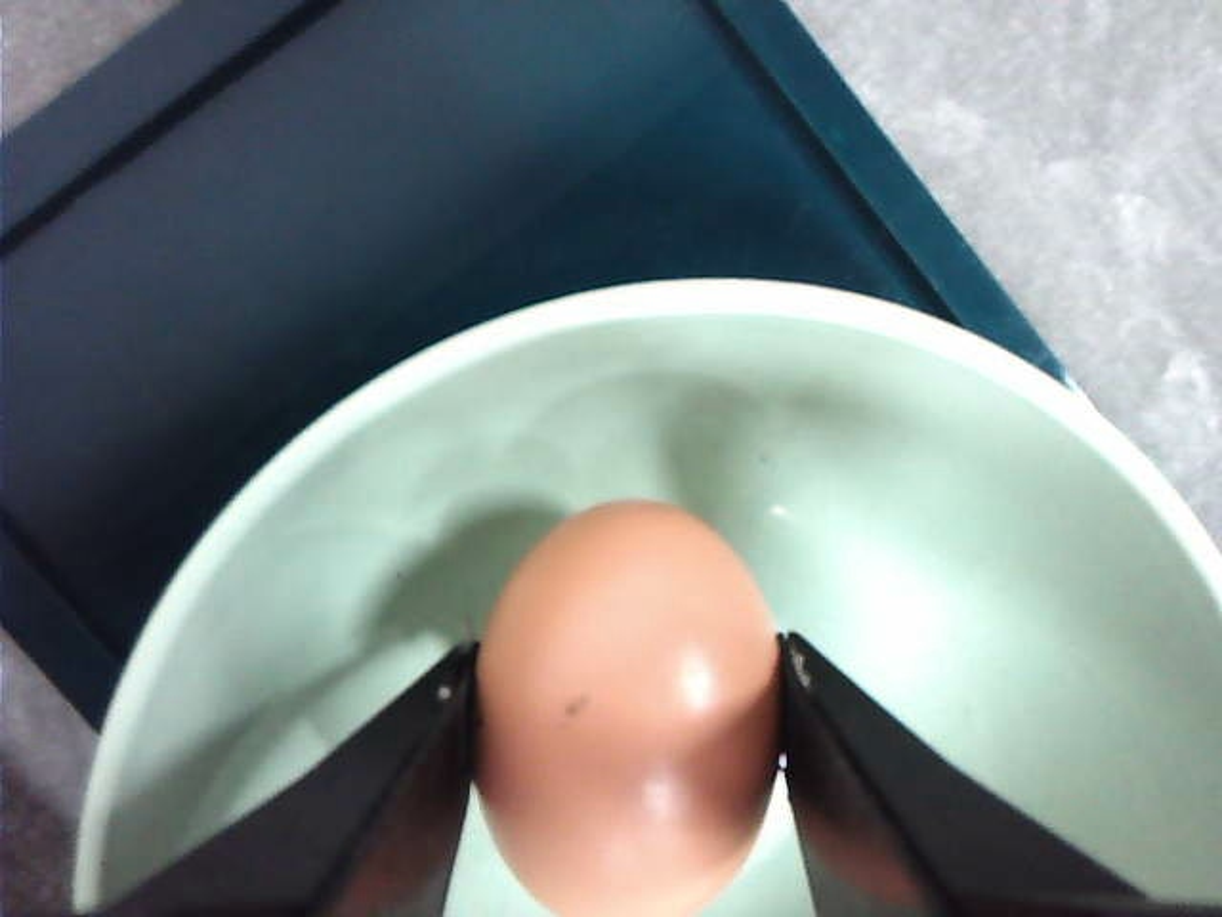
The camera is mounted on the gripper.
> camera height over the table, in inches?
6.0 inches.
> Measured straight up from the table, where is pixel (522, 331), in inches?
2.4 inches.
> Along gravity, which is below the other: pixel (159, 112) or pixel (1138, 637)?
Pixel (159, 112).
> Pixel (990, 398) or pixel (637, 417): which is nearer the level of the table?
Pixel (637, 417).
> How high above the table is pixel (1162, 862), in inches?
2.0 inches.
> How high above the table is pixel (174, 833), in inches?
1.9 inches.
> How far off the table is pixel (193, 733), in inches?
1.9 inches.
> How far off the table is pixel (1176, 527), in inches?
2.4 inches.
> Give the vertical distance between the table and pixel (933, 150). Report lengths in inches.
0.0 inches.
